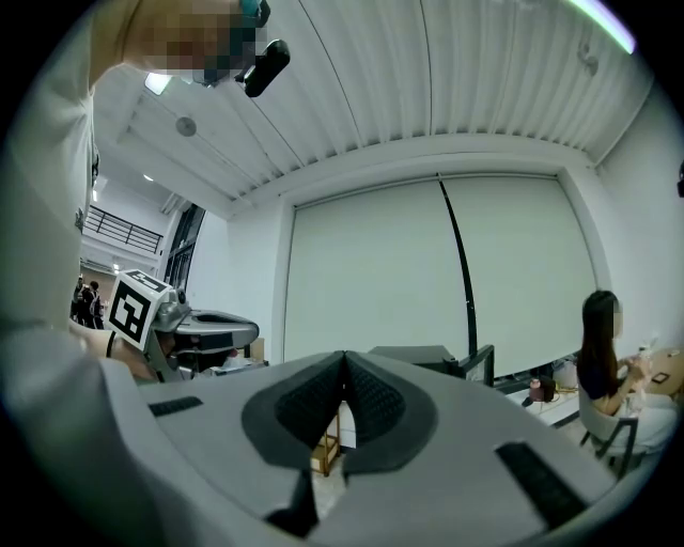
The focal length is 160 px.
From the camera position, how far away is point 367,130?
4.493 ft

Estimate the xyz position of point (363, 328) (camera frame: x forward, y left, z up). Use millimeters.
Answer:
(1407, -170, -495)

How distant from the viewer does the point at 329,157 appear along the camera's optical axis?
167.4 cm

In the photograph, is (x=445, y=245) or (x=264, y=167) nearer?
(x=445, y=245)

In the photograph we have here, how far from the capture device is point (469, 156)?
1201mm

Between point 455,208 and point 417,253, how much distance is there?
63.2 cm

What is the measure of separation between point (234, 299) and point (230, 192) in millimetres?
1668

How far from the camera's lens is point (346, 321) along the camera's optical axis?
1.474 metres

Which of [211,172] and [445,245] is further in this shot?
[211,172]

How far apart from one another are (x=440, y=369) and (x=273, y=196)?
2447 millimetres

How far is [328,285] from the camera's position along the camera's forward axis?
1618 mm

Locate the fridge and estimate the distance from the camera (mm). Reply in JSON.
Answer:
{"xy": [422, 356], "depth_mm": 611}

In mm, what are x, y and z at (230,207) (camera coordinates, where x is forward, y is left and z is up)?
(2224, 1887, 1086)

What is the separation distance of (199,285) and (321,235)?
95.72 inches

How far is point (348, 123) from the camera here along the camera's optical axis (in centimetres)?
129.0

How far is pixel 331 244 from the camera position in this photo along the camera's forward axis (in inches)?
67.67

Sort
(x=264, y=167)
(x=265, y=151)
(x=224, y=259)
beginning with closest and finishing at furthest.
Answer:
1. (x=265, y=151)
2. (x=264, y=167)
3. (x=224, y=259)

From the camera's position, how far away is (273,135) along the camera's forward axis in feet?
4.454
